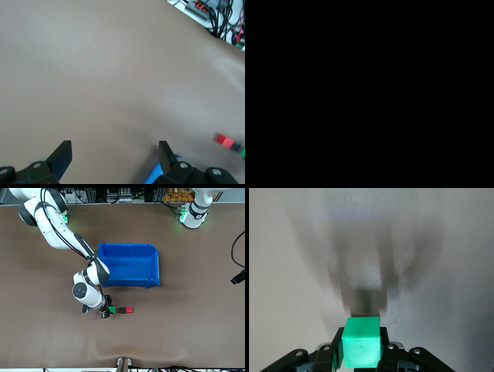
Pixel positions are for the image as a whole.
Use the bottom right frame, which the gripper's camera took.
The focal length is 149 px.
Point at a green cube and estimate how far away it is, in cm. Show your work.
Position in the image: (362, 347)
Endpoints: (341, 343), (380, 341)
Size in the image = √((380 − 341)² + (343 − 341)²) = 39 px
Real size ≈ 3.3 cm
Depth = focal length × real size / size in the image = 149 × 3.3 / 39 = 12.6 cm
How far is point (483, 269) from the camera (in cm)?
14.9
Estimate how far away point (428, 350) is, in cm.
19.2
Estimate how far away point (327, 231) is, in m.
0.14
